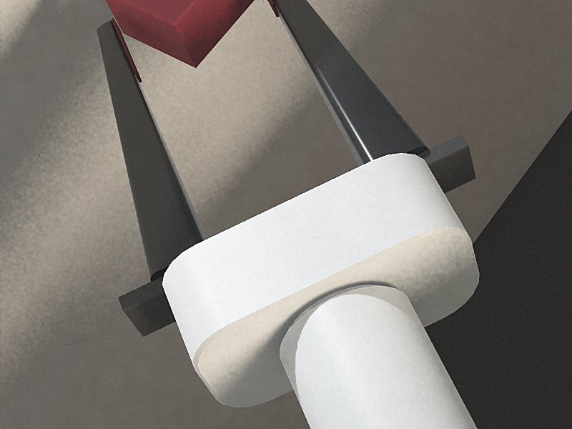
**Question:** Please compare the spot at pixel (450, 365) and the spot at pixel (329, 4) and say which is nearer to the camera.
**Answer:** spot at pixel (329, 4)

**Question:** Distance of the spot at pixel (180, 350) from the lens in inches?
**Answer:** 34.0

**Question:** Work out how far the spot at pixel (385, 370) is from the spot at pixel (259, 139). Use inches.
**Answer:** 17.7

